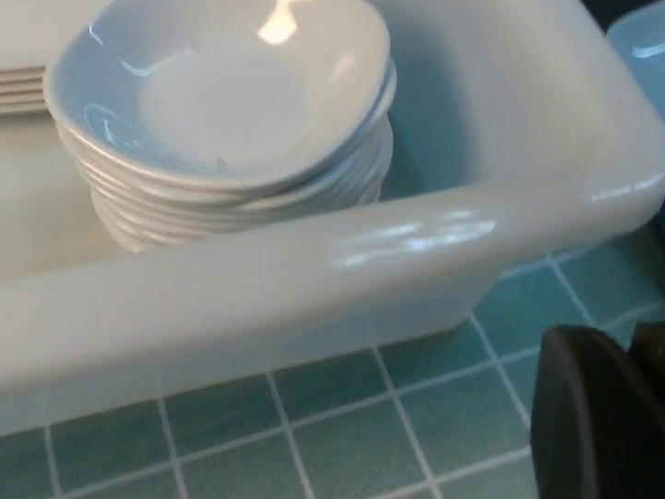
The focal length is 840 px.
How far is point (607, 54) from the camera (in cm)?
28.8
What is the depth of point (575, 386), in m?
0.10
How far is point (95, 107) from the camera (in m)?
0.33
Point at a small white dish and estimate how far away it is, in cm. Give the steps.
Pixel: (216, 84)
Edge pixels: (79, 38), (368, 117)
Size in the image = √((368 - 79)² + (117 - 38)²) = 300 px
Actual size ≈ 12.1 cm
Distance = focal length × actual size / size in the image = 840 × 12.1 / 300 = 33.9 cm
